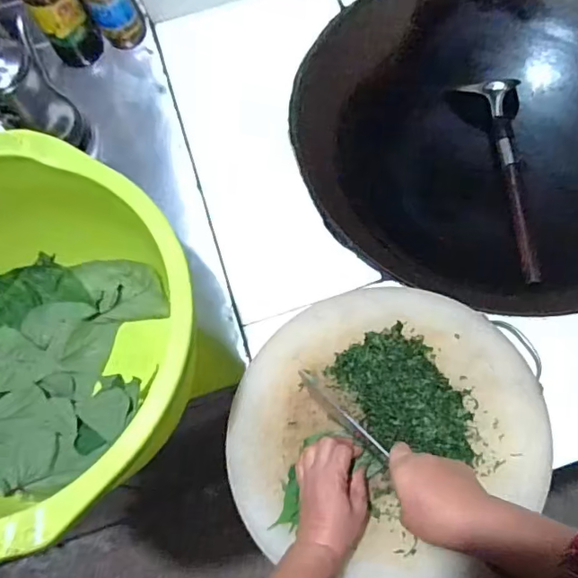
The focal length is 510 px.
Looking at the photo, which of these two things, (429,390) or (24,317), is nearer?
(429,390)

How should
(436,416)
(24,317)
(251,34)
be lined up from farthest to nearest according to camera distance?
(251,34) → (24,317) → (436,416)

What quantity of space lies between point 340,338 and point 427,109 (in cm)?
50.8

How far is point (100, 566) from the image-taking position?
125.4 cm

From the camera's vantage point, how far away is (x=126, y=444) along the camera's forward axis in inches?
17.74

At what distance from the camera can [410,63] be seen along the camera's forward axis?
917mm

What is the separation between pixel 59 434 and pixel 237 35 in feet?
2.233

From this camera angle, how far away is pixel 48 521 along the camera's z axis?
16.62 inches

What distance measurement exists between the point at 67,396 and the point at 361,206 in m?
0.484

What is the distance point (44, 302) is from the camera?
2.368ft

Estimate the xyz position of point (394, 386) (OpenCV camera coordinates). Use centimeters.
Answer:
(12.5, 11.5, 57.7)

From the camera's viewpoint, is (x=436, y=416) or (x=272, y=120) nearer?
(x=436, y=416)

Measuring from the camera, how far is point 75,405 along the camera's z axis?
642 mm

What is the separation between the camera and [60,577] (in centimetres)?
125.5

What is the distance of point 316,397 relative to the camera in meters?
0.604

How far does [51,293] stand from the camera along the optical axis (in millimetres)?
726

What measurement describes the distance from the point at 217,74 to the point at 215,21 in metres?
0.126

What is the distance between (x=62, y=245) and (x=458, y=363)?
60.4 cm

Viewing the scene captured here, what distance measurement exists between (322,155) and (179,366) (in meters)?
0.473

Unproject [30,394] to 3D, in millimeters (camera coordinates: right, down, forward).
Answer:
(-299, 131, 645)

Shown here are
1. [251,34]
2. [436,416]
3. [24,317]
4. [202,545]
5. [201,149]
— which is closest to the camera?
[436,416]

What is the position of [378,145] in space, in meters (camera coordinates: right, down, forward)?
(0.161, -0.241, 0.921)

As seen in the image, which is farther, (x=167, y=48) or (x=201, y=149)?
(x=167, y=48)
